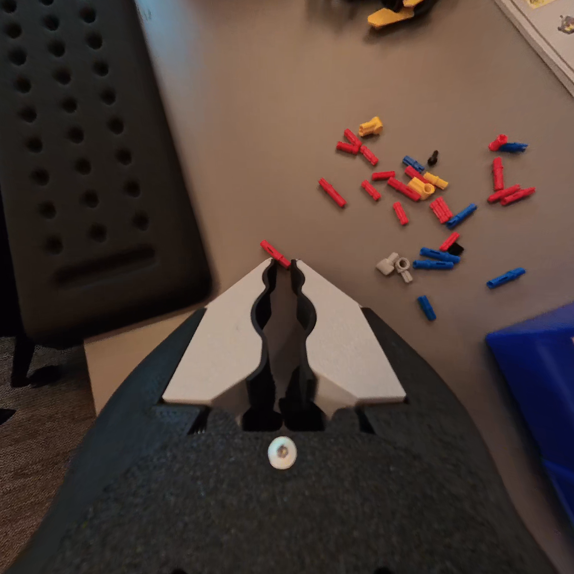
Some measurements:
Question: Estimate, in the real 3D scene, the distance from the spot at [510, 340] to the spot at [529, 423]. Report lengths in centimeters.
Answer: 4.5 centimeters

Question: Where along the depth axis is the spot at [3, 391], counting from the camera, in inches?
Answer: The camera is 29.8 inches from the spot at [3, 391].

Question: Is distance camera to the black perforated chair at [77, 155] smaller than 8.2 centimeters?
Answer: No.

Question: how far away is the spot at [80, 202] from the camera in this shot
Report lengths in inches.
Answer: 5.4 inches or so.

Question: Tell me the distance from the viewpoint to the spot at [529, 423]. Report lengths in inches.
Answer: 4.6 inches from the camera.

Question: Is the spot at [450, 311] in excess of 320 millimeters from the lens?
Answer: No.

